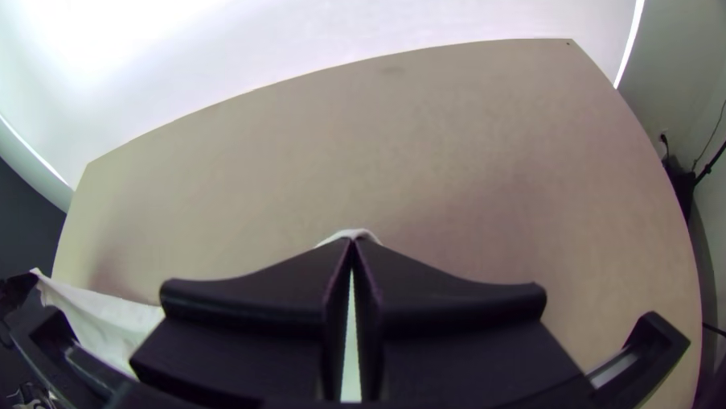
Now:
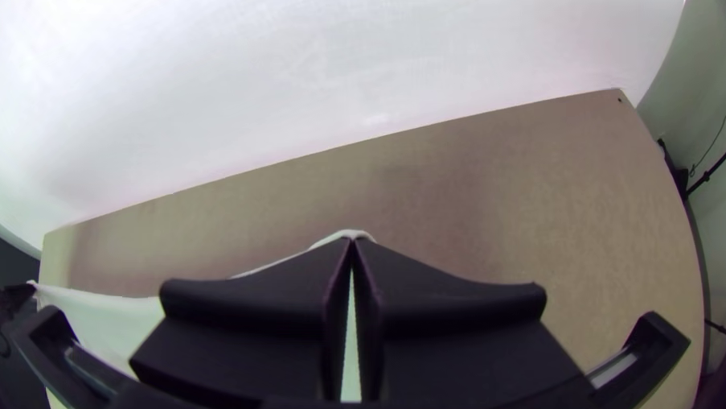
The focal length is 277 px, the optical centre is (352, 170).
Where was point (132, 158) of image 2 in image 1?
[209, 70]
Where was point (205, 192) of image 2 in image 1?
[263, 91]
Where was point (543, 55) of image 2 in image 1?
[499, 13]
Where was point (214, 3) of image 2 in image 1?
out of view
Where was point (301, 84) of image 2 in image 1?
[337, 22]
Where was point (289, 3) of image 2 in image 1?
out of view
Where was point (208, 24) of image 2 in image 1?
out of view
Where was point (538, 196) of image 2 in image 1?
[485, 82]
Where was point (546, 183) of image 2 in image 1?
[492, 77]
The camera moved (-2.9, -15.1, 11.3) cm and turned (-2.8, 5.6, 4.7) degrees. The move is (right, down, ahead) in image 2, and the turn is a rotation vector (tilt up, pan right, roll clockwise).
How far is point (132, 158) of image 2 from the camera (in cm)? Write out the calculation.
Match in image 1: (209, 70)
Lens distortion: too large to triangulate
Estimated depth ≈ 25.2 cm
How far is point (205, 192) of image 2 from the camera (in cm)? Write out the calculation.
Match in image 1: (263, 91)
Lens distortion: too large to triangulate
Estimated depth ≈ 26.5 cm
